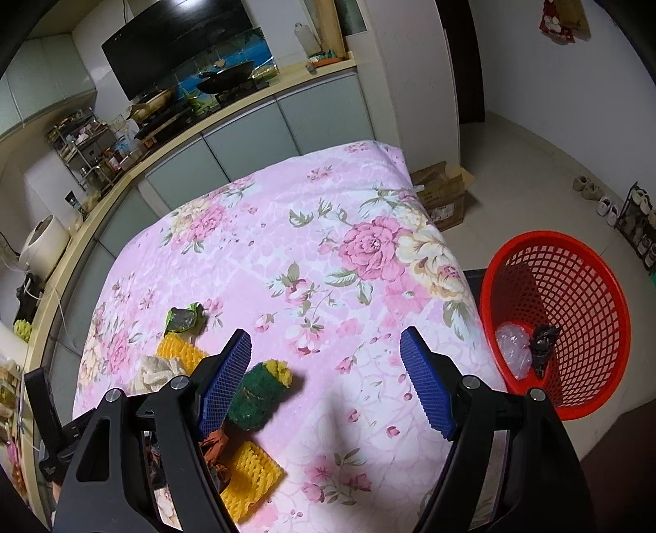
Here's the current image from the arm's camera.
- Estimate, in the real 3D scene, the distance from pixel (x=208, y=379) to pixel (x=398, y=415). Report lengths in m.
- 0.135 meters
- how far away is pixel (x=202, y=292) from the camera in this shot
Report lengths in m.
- 0.302 meters
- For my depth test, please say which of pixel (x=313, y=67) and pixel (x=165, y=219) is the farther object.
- pixel (x=313, y=67)
